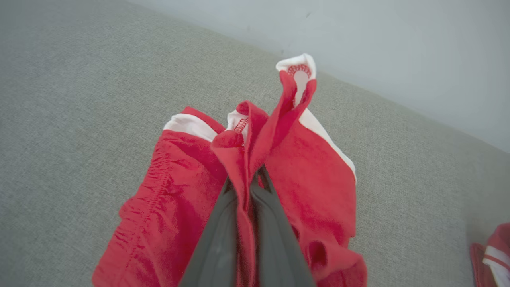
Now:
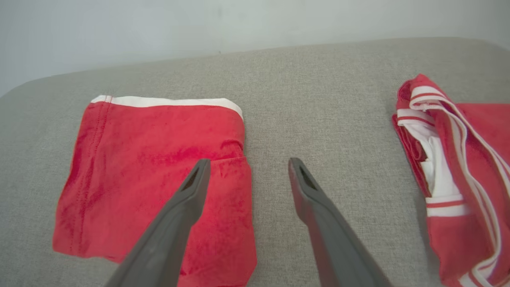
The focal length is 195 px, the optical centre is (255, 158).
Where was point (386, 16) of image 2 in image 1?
[463, 104]
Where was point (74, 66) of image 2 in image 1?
out of view
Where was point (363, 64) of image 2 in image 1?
[451, 159]
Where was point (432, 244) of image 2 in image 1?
out of view
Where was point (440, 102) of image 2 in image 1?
out of view
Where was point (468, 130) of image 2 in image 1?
out of view
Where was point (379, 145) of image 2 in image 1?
[454, 273]
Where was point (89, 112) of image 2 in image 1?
moved
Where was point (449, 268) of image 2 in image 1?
out of view
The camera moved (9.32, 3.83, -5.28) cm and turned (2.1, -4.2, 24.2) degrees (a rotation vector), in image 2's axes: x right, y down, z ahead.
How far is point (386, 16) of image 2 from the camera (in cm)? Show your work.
Match in image 1: (463, 104)
Lens distortion: too large to triangulate
Depth by eye: about 42.0 cm
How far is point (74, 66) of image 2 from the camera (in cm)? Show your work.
Match in image 1: out of view, so can't triangulate
Depth by eye: about 58.2 cm
